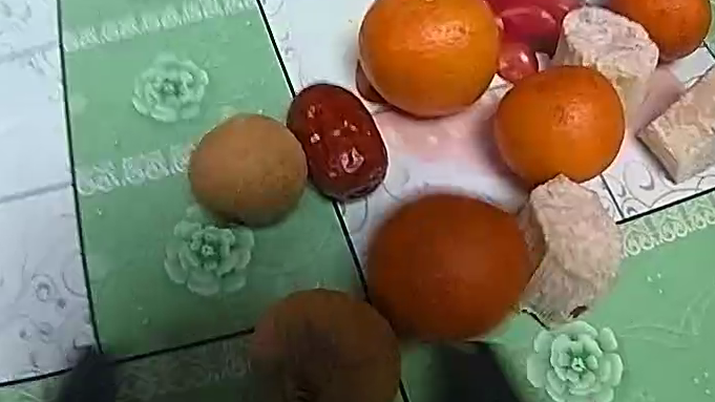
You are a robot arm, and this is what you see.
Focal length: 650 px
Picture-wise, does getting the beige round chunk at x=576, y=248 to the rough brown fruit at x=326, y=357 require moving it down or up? Down.
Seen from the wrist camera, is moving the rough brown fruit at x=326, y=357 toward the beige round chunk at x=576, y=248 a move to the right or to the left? Right.
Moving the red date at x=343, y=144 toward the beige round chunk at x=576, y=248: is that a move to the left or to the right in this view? Right.
